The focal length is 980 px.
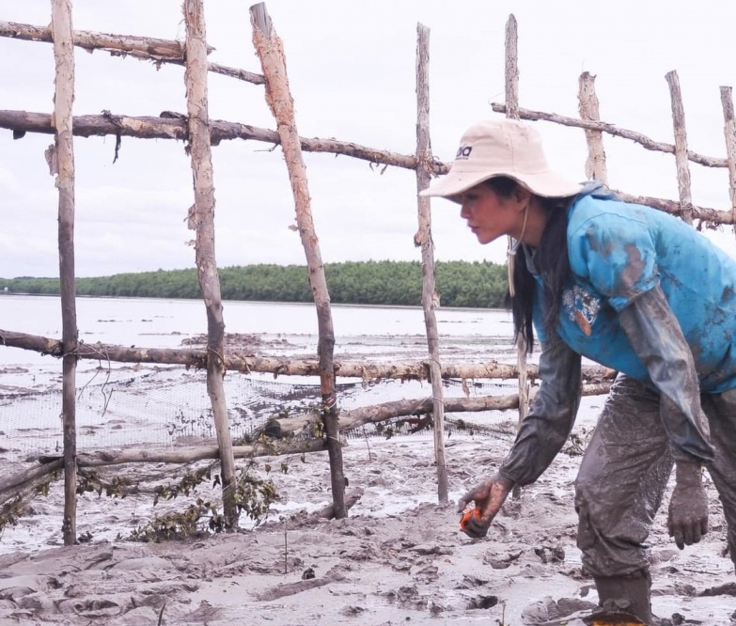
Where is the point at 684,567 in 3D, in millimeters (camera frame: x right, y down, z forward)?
(1482, 1189, 4664)

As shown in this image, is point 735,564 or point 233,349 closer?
point 735,564

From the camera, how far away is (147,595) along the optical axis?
4.02 metres

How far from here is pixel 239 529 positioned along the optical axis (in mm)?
5450

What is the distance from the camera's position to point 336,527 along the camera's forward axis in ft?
18.1

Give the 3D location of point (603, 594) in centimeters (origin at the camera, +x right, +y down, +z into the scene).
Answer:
(85, 102, 360)

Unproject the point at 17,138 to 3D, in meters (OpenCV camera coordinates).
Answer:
(-1.81, -0.90, 5.00)

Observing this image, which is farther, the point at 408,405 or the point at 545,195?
the point at 408,405

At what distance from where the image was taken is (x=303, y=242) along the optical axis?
19.0ft

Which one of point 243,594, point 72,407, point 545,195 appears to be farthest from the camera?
point 72,407

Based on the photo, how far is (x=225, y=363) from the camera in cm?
544

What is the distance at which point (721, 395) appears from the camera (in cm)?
338

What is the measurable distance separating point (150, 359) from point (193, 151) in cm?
116

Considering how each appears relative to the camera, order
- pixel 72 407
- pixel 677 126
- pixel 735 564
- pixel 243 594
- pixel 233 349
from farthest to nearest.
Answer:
1. pixel 233 349
2. pixel 677 126
3. pixel 72 407
4. pixel 243 594
5. pixel 735 564

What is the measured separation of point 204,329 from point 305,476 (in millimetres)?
15838

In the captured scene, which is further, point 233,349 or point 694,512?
point 233,349

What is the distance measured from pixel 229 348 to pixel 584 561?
40.5 feet

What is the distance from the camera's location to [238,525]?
5.52m

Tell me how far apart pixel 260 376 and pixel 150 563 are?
9264 millimetres

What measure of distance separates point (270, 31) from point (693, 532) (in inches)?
149

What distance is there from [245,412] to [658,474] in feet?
19.0

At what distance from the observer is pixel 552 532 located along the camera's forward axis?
5.47 m

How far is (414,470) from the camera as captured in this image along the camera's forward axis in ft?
24.3
